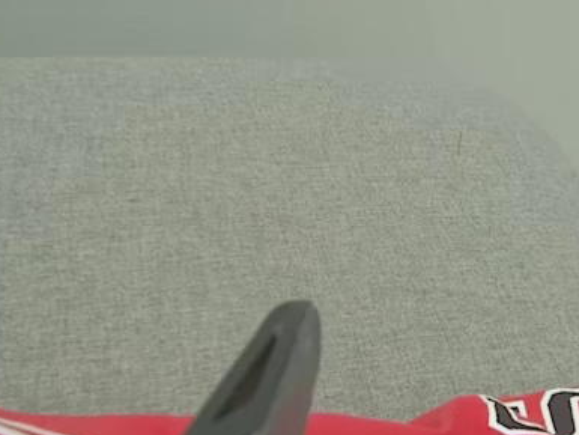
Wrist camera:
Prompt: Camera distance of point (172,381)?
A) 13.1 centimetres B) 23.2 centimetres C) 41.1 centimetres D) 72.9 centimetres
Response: B) 23.2 centimetres

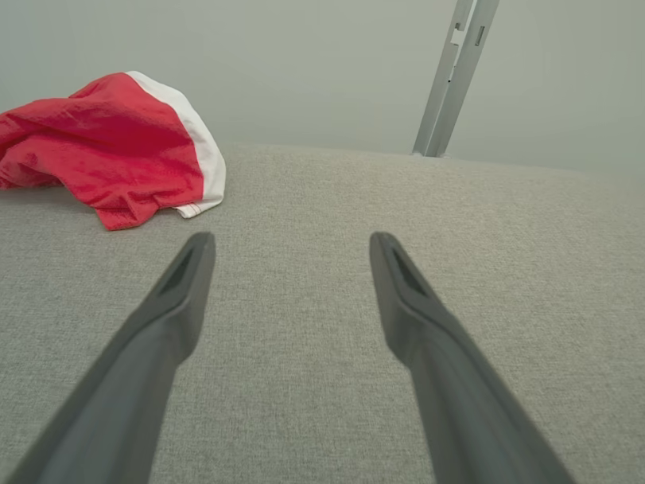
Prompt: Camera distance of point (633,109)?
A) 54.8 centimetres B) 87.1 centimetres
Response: B) 87.1 centimetres

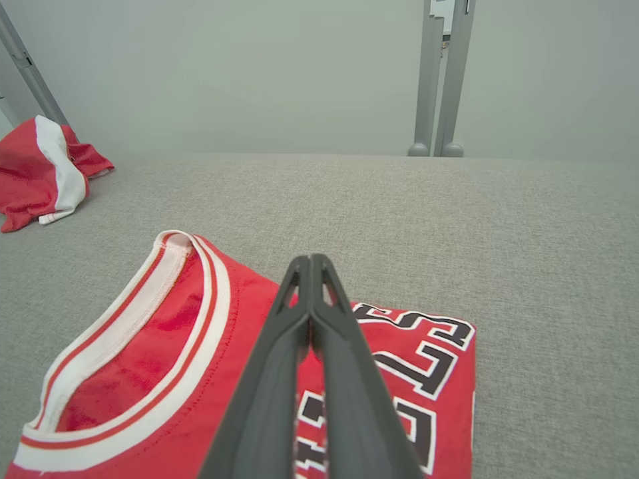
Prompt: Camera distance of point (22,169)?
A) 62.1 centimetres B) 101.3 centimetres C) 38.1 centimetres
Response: C) 38.1 centimetres

